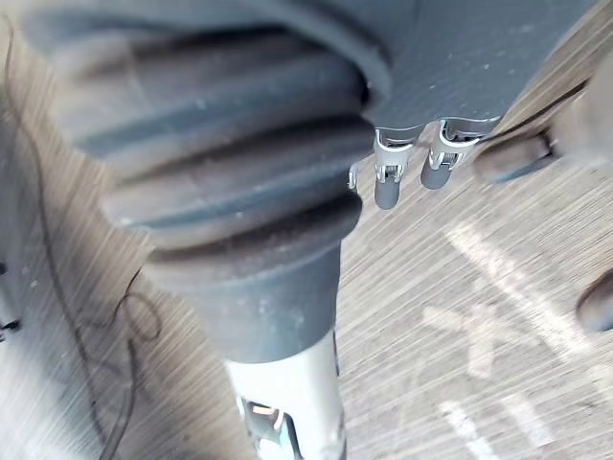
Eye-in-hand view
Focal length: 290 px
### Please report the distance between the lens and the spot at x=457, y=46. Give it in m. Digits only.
0.072

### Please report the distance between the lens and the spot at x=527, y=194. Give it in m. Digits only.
0.537

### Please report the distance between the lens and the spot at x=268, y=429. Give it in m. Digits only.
0.059

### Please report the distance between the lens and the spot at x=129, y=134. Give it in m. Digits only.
0.042

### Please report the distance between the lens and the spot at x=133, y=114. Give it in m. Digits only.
0.040

